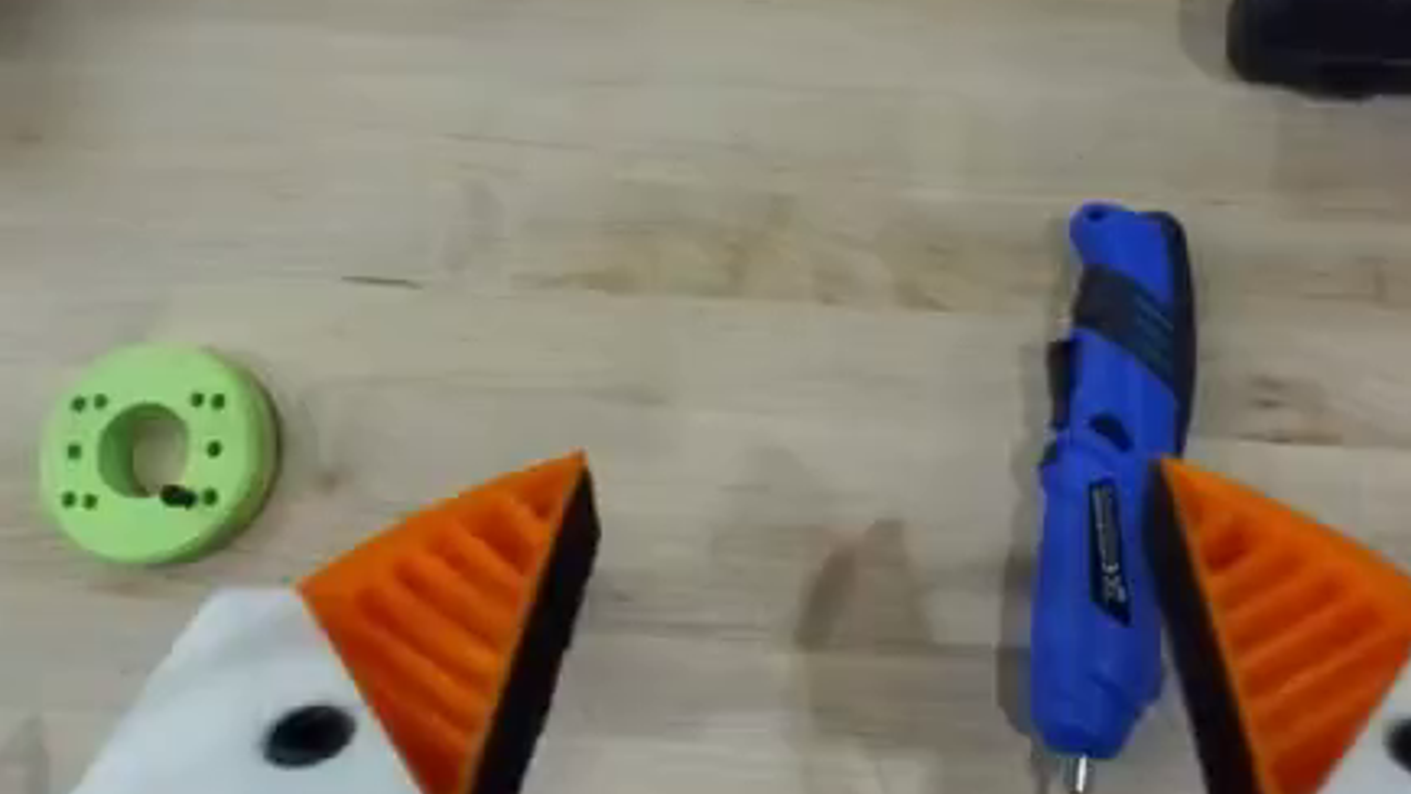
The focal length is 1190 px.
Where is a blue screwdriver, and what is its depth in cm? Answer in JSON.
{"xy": [1123, 366], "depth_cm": 43.3}
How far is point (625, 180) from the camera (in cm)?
49.8
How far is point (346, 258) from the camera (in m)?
0.499
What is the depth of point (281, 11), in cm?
52.2
